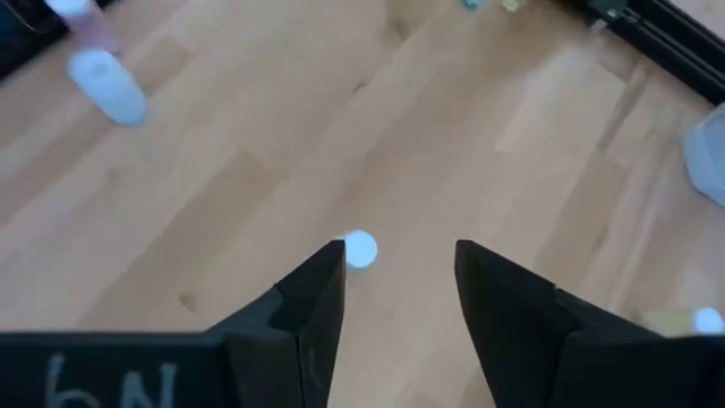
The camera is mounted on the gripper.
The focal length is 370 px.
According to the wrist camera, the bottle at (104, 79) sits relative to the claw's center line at five centimetres up.
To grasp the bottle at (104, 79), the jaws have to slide left.
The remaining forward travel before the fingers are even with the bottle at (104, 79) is nineteen centimetres.
